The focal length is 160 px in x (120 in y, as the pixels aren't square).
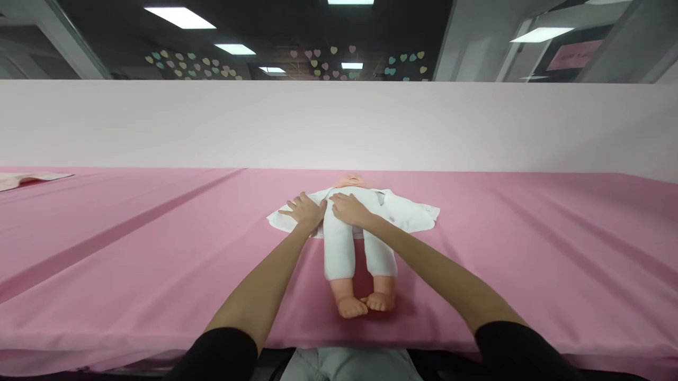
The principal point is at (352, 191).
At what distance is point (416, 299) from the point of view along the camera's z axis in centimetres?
27.6

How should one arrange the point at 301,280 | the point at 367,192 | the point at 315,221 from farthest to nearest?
the point at 367,192 → the point at 315,221 → the point at 301,280

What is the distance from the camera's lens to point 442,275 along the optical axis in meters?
0.238

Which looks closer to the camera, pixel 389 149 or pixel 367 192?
pixel 367 192

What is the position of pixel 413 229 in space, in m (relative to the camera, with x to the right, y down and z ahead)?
(0.168, 0.137, 0.451)

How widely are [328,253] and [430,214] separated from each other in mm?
328

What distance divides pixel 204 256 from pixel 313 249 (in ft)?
0.761

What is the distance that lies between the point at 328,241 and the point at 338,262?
0.060 metres

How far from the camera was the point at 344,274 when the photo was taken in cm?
27.5

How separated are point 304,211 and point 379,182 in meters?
0.409

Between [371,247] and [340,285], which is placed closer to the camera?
[340,285]

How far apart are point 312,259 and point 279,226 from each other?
0.490 ft

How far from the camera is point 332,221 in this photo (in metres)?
0.382

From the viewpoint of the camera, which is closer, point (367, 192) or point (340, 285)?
point (340, 285)

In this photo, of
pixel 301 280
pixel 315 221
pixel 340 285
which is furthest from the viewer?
pixel 315 221

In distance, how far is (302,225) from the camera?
36.1 cm

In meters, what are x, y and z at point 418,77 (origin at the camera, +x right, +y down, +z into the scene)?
(0.712, -1.596, 1.762)

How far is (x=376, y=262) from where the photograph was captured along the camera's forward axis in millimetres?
301

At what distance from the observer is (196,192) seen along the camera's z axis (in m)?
0.640

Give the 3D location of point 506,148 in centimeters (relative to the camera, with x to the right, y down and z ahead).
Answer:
(59.3, -21.6, 63.0)

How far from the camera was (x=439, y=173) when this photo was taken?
0.702 metres

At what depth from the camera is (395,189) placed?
2.189 ft

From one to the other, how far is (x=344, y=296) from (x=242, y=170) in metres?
0.866
